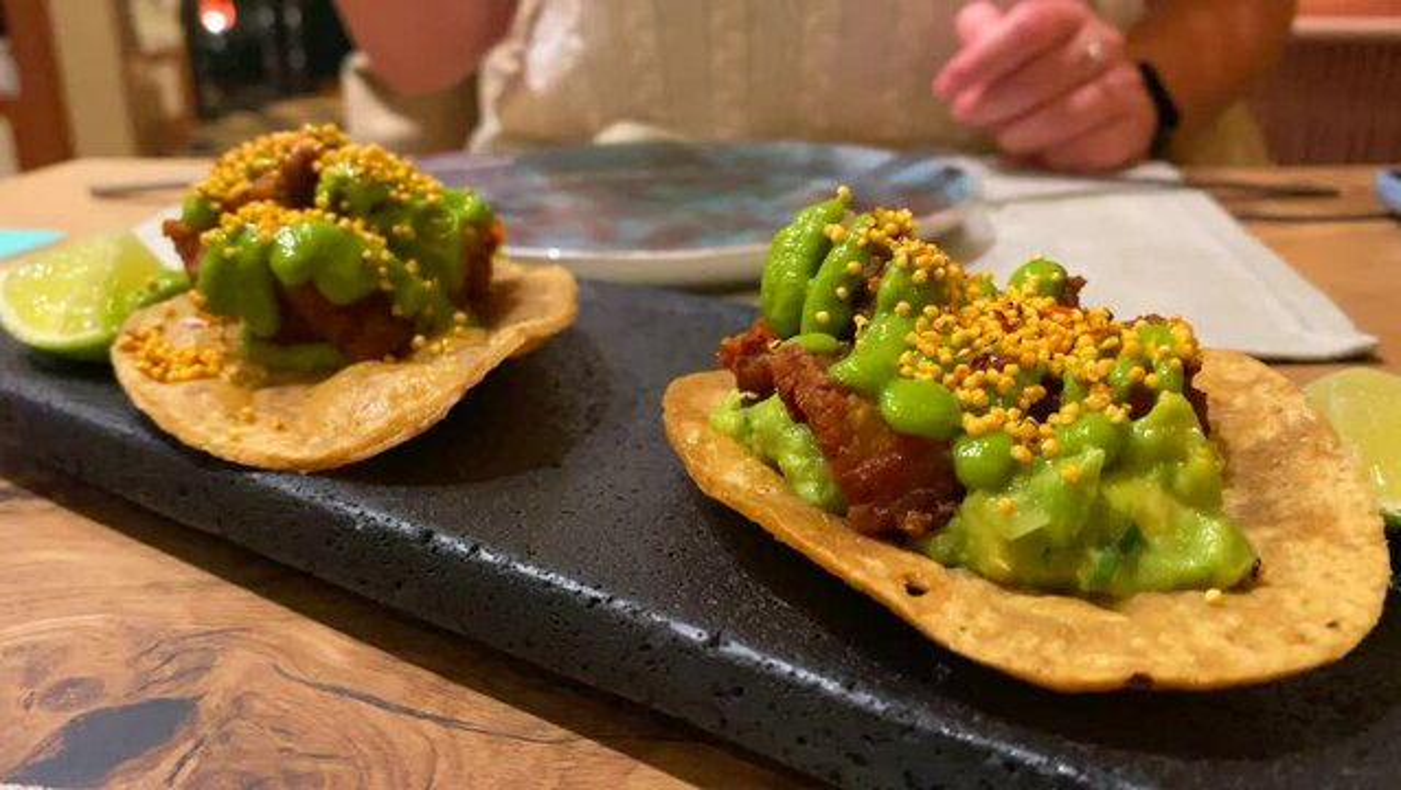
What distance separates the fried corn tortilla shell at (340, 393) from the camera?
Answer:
roughly 21.0 inches
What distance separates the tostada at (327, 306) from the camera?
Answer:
roughly 21.5 inches
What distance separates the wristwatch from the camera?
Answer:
roughly 32.7 inches
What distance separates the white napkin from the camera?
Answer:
roughly 26.8 inches
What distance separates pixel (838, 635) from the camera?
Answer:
roughly 17.7 inches
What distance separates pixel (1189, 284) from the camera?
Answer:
roughly 25.9 inches
